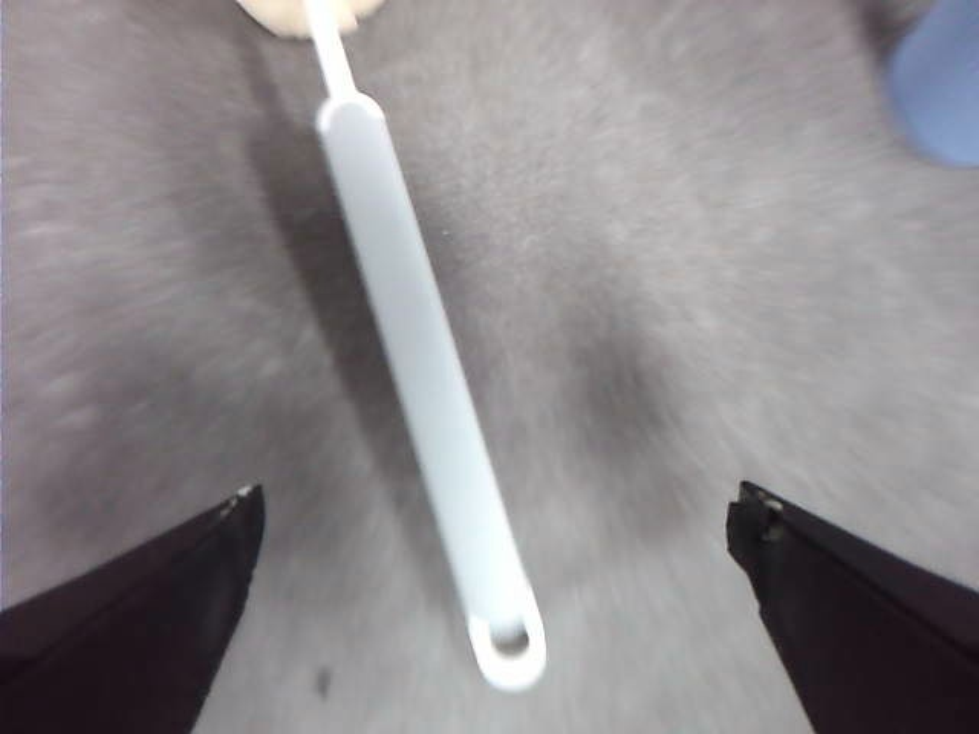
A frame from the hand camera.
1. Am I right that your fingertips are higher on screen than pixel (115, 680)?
Yes.
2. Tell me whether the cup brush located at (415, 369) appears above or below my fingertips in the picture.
The cup brush located at (415, 369) appears above the fingertips in the picture.
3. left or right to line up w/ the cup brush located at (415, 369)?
I'm going with left.
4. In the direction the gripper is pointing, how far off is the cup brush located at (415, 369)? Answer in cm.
Something like 6.7 cm.
